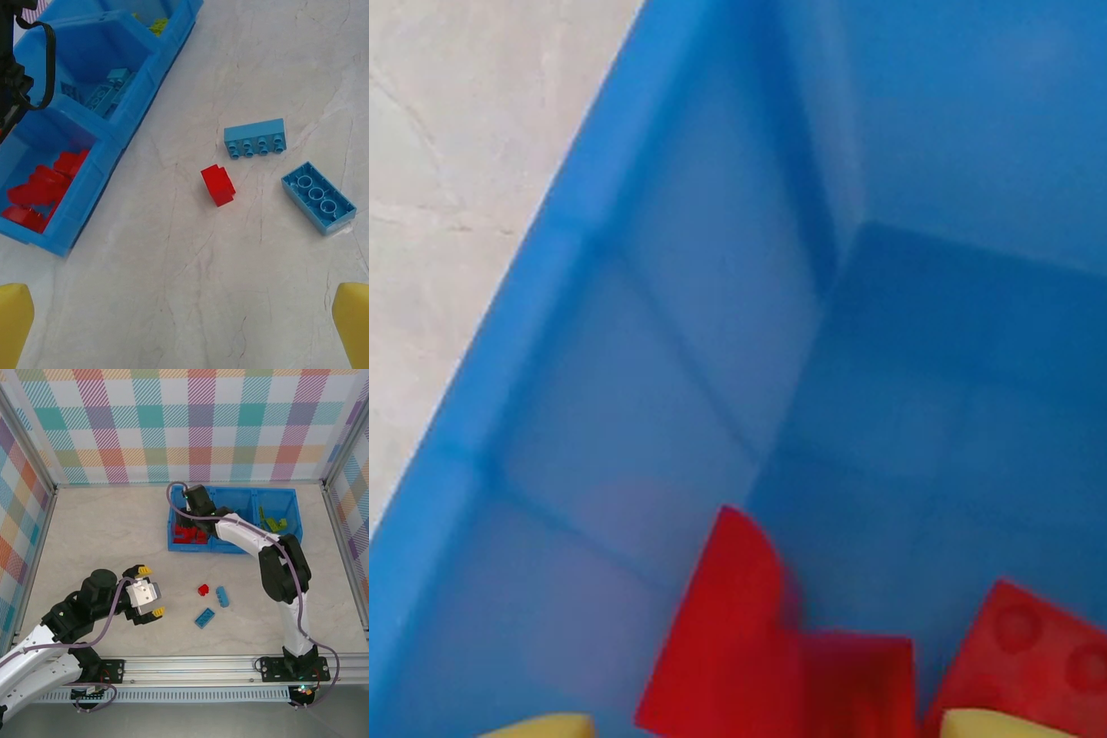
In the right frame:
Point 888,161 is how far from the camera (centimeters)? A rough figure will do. approx. 21 centimeters
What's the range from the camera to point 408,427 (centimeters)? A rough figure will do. approx. 25 centimeters
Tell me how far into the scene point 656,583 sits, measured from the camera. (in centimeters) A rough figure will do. approx. 18 centimeters
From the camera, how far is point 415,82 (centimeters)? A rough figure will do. approx. 30 centimeters
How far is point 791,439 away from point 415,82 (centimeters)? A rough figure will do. approx. 18 centimeters
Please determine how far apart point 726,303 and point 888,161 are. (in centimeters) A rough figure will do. approx. 7 centimeters
